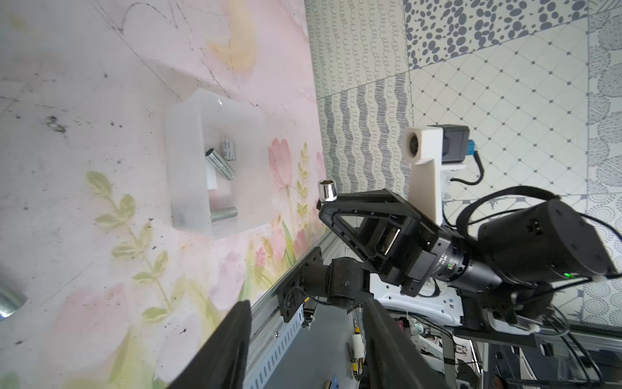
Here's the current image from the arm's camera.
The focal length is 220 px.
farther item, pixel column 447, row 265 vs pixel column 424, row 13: pixel column 424, row 13
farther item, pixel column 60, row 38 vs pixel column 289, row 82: pixel column 289, row 82
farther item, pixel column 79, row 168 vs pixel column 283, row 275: pixel column 283, row 275
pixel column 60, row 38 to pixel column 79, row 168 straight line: 10.2 cm
